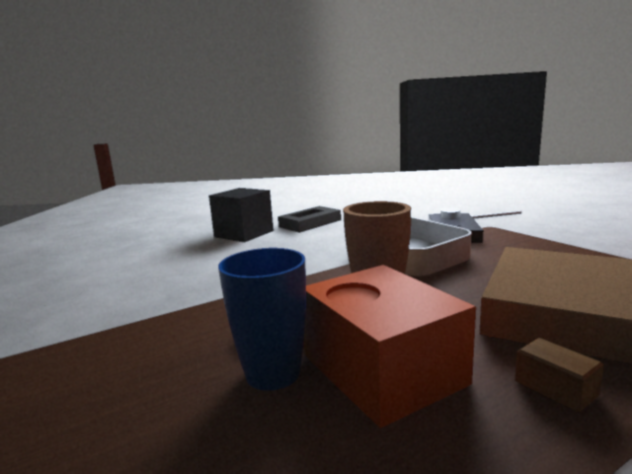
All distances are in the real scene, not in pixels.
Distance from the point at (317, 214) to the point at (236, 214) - 11.9 centimeters
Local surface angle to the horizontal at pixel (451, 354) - 90°
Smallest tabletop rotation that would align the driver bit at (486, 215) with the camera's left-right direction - 10°
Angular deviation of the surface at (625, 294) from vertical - 90°
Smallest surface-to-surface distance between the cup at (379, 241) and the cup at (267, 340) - 9.0 centimeters
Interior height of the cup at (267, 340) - 6.9 centimeters
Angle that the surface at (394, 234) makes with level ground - 87°
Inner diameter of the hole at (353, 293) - 3.4 centimeters
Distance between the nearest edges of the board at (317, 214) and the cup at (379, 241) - 20.1 centimeters
